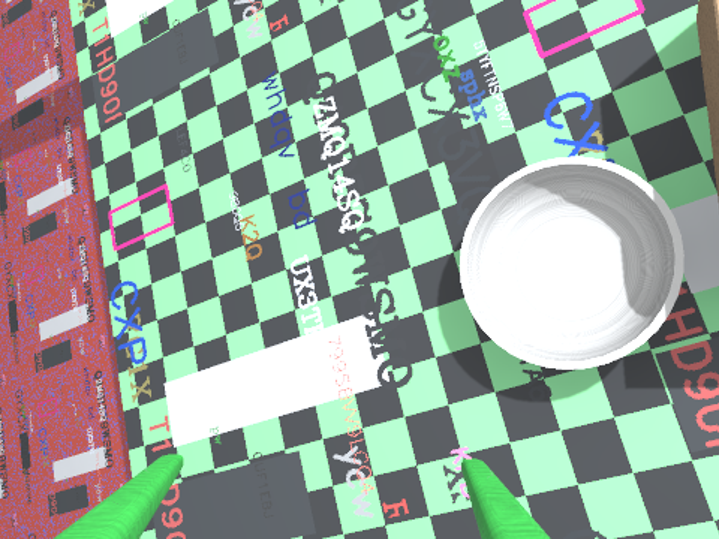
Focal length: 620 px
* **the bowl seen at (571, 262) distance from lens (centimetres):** 25.2
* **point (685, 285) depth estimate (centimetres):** 23.6
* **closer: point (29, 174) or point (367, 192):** point (367, 192)
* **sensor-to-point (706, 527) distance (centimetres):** 22.1
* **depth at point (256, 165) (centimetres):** 33.3
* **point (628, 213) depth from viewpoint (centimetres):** 24.1
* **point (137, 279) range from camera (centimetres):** 35.6
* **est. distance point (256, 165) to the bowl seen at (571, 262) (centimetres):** 17.1
